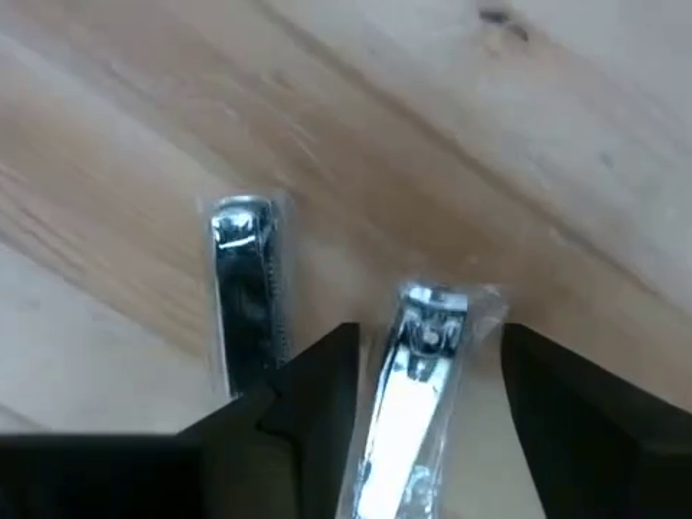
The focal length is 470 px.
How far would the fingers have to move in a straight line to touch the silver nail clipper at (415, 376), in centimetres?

0.9 centimetres

